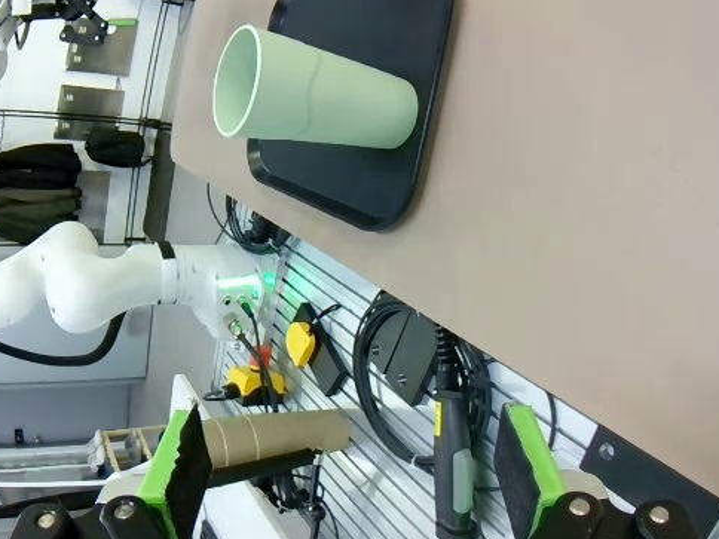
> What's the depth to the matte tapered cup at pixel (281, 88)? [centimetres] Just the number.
36.6
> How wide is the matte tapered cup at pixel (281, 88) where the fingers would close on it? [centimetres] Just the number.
7.3
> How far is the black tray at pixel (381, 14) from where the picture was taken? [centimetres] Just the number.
49.5
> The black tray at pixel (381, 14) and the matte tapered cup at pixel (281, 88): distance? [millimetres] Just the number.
200
